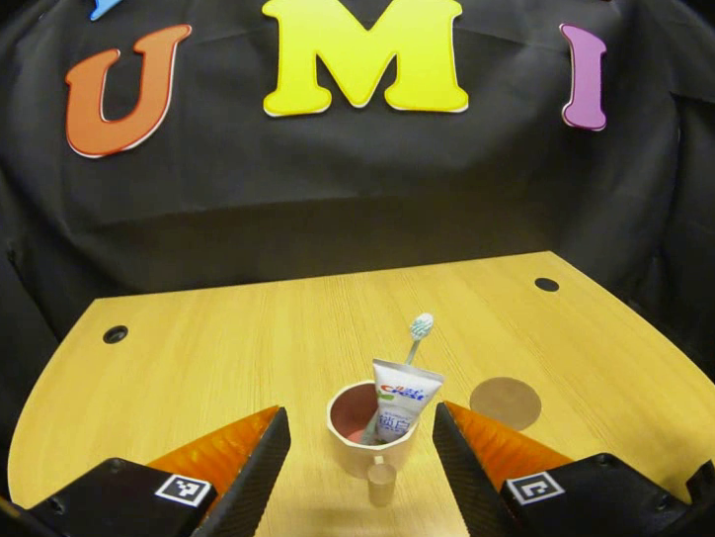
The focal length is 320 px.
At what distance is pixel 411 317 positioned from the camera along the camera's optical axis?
45.6 centimetres

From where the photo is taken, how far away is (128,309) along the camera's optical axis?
0.48 metres

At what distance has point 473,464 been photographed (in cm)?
8.2

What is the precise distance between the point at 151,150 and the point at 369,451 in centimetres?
56.9

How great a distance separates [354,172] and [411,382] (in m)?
0.41

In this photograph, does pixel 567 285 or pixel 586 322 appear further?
pixel 567 285

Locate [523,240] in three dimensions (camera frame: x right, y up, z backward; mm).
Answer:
(354, 70, -606)

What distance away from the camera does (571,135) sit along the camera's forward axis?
469 millimetres

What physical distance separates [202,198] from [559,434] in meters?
0.63

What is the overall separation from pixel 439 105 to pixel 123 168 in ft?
1.82

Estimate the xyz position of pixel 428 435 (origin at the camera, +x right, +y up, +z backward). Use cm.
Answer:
(7.2, -19.5, -27.8)

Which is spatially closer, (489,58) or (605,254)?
(489,58)

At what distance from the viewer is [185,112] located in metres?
0.40

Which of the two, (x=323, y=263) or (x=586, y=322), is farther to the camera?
(x=323, y=263)

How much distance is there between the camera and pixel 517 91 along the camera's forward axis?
0.42 meters

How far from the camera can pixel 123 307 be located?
0.49 metres

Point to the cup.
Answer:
(362, 432)

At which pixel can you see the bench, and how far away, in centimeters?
[212,352], 39.6 centimeters

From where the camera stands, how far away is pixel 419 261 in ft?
1.93
